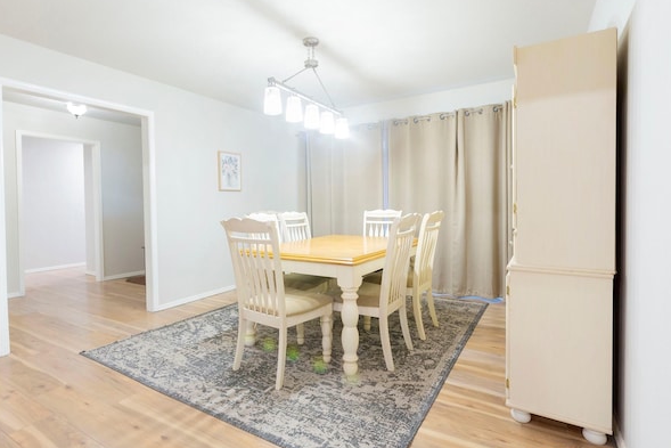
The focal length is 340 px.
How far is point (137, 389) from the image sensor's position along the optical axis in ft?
6.45

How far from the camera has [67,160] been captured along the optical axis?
6320 millimetres

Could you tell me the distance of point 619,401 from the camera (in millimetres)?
1468

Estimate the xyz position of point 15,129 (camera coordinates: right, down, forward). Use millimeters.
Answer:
(-3974, -1172, 4317)

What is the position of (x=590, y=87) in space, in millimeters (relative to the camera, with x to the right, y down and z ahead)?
(1068, -571, 1417)

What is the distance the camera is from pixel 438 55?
296cm

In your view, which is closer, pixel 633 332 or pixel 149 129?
pixel 633 332

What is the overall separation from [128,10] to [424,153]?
119 inches

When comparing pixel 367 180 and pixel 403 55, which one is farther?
pixel 367 180

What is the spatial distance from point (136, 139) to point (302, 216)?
11.9ft

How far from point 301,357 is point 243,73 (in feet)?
8.64

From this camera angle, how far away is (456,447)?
1442mm

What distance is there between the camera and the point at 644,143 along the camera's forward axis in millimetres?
1173

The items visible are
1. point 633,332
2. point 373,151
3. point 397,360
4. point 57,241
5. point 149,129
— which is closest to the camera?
point 633,332

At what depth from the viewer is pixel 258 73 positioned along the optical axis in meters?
3.31

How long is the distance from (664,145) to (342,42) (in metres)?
2.26

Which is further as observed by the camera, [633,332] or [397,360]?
[397,360]

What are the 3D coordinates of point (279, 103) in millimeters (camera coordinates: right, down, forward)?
(-377, -817, 2327)

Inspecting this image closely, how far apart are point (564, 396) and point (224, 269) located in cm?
372

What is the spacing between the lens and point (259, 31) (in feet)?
8.22

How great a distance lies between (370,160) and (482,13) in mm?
2219

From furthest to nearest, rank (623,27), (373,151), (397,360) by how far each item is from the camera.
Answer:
(373,151), (397,360), (623,27)

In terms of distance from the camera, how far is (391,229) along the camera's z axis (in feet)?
6.58
